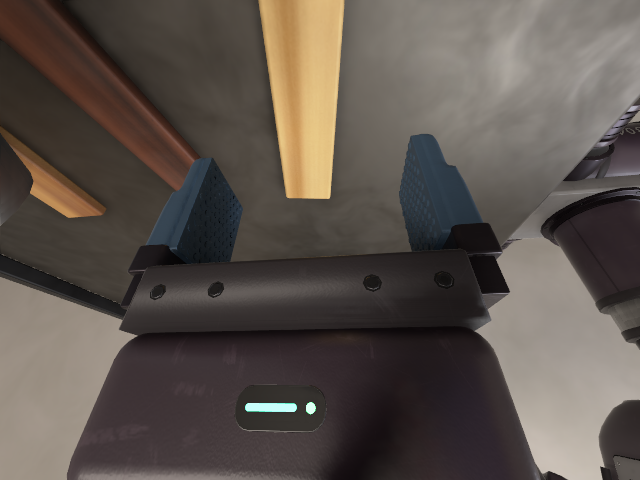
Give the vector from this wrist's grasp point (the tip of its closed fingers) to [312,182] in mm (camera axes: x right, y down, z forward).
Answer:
(-4, -27, 127)

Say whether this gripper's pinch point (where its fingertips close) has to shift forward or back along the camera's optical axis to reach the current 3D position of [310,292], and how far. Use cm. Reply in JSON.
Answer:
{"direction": "back", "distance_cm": 6.3}

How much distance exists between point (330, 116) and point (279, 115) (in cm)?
4.1

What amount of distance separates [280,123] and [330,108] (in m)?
0.043

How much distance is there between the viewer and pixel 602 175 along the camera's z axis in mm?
537

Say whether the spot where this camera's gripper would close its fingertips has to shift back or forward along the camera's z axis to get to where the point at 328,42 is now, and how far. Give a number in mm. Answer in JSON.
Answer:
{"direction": "forward", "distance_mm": 28}

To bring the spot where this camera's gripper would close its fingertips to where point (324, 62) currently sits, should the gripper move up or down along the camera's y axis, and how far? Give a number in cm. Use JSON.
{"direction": "up", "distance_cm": 8.7}

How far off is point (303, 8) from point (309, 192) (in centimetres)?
15.0

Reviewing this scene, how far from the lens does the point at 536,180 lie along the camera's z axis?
0.872 feet

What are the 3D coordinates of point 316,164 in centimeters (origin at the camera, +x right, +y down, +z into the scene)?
(-0.3, -7.3, 23.5)

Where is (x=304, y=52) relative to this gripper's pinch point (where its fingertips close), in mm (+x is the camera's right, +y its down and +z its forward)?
(-7, -90, 33)

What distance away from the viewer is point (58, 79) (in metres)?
0.175

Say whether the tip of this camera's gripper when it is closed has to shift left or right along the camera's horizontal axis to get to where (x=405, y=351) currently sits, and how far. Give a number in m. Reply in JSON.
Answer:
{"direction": "right", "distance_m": 0.022}

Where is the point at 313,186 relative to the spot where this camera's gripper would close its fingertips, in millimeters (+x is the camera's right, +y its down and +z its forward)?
(-3, -24, 132)

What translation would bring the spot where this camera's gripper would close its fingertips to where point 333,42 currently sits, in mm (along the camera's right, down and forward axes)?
(12, -93, 28)

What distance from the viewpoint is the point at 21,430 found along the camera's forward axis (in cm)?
121.6

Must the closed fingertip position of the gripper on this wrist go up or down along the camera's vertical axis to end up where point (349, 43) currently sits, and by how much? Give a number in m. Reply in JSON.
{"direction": "up", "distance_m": 0.101}

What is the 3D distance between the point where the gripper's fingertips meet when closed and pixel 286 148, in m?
0.109

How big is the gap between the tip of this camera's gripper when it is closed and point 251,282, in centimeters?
7.5

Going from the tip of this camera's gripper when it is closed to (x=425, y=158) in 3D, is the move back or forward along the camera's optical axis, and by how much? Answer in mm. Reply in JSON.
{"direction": "back", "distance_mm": 30}
